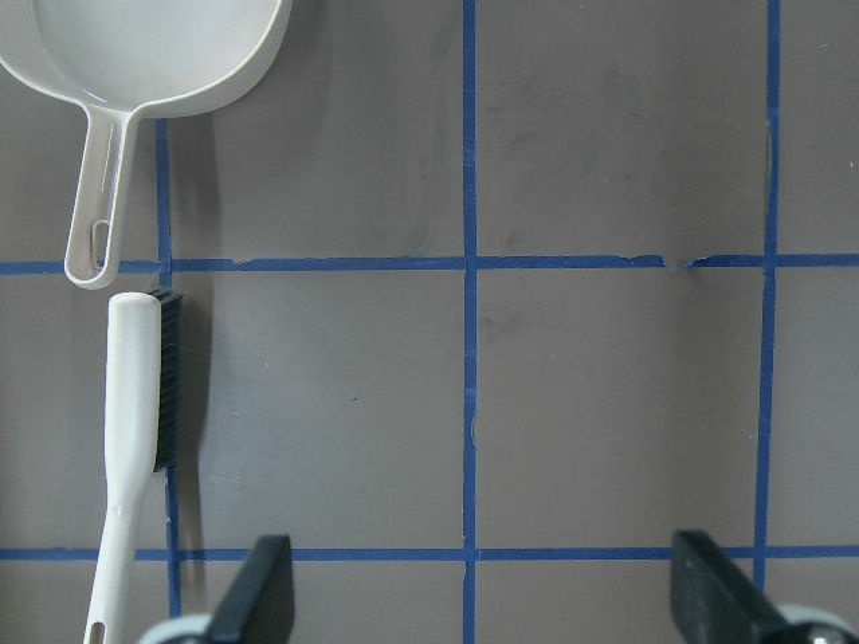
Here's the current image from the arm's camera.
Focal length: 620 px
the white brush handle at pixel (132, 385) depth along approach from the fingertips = 0.29 meters
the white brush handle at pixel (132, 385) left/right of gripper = left
